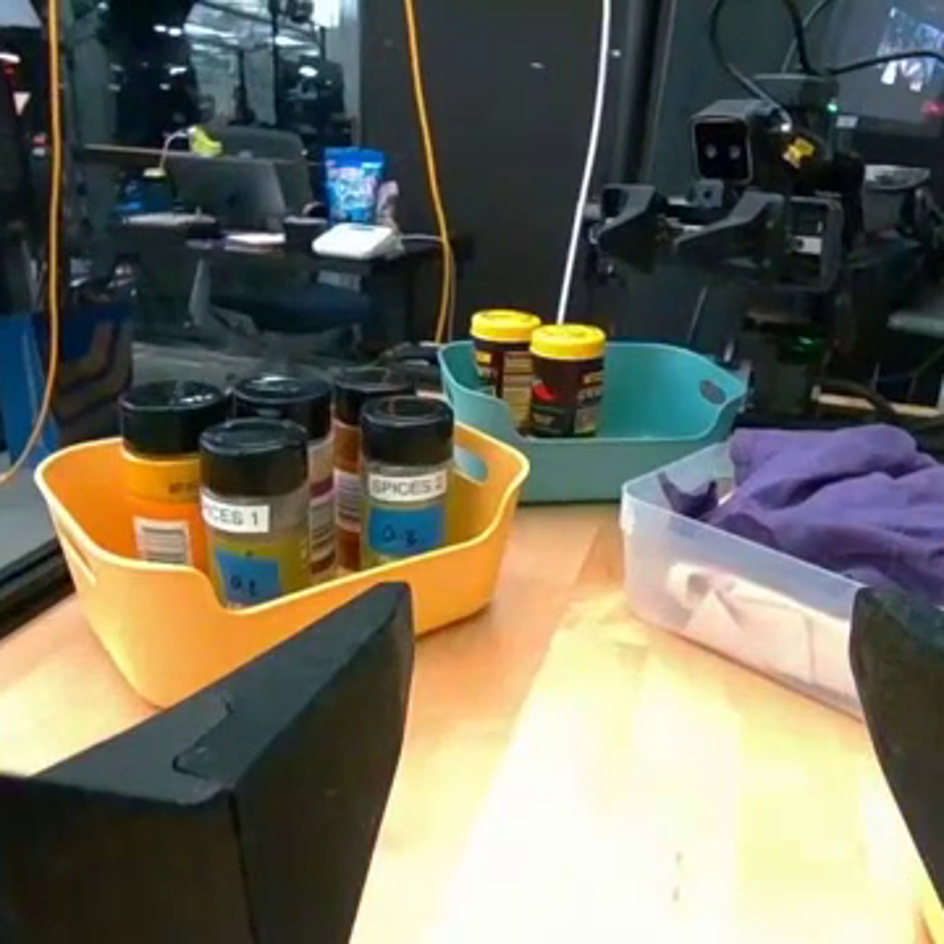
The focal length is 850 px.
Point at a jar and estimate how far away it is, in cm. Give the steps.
Location: (253, 447)
Opposite edges: (203, 515), (307, 510)
Size in the image = √((307 − 203)² + (515 − 510)²) = 104 px
Physical size ≈ 4.3 cm
Depth = focal length × physical size / size in the image = 850 × 4.3 / 104 = 35.1 cm
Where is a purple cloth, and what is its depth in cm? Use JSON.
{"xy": [892, 520], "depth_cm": 40.0}
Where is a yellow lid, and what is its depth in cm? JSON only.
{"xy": [504, 326], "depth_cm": 57.9}
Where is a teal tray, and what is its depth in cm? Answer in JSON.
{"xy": [672, 394], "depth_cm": 67.7}
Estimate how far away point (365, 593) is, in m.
0.102
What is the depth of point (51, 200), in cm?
213.2
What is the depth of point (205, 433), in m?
0.354
